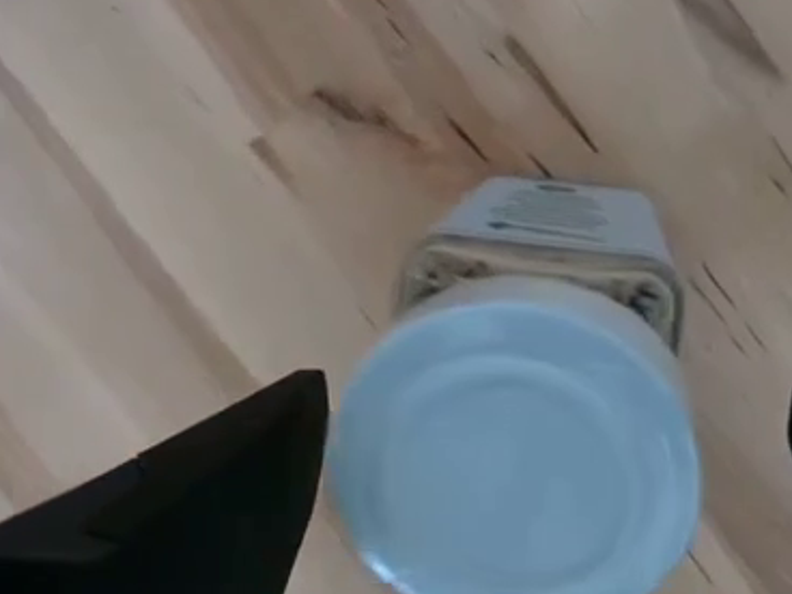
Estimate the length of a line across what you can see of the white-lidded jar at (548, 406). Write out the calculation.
Real span ≈ 4.0 cm
Edges: (341, 406), (687, 406)
Span in the image = 687 - 341 = 346 px
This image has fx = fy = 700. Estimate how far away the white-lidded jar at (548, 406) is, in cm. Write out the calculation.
Depth = focal length × real span / span in the image = 700 × 4.0 / 346 = 8.1 cm
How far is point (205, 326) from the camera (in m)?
0.206
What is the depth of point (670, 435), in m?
0.077
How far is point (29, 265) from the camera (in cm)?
20.8
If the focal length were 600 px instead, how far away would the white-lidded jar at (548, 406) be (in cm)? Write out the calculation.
Depth = focal length × real span / span in the image = 600 × 4.0 / 346 = 6.9 cm
